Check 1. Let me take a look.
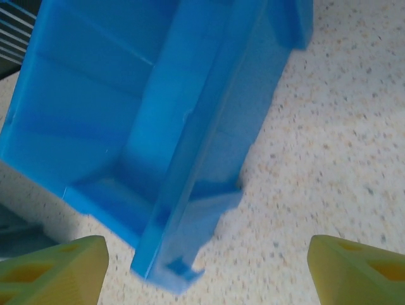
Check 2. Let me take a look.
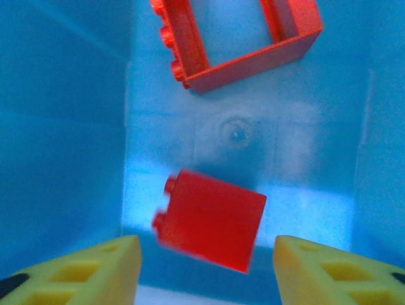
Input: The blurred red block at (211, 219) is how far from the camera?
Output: The depth is 0.107 metres.
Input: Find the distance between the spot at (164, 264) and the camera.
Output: 0.143 metres.
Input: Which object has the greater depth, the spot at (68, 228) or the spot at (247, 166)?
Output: The spot at (247, 166) sits farther back.
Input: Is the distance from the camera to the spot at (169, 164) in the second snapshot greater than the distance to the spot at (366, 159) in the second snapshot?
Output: Yes.
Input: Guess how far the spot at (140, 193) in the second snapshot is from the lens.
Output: It's about 0.142 metres away.
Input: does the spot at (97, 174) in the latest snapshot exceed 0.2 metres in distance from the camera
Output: No.
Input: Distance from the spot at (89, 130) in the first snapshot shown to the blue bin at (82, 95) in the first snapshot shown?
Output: My estimate is 0.031 metres.
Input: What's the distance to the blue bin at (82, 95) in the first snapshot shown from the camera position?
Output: The camera is 0.203 metres from the blue bin at (82, 95) in the first snapshot shown.
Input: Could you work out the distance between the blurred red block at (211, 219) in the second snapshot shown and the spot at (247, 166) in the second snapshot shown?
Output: Roughly 0.039 metres.
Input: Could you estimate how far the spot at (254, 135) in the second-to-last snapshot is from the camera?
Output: It's about 0.200 metres away.
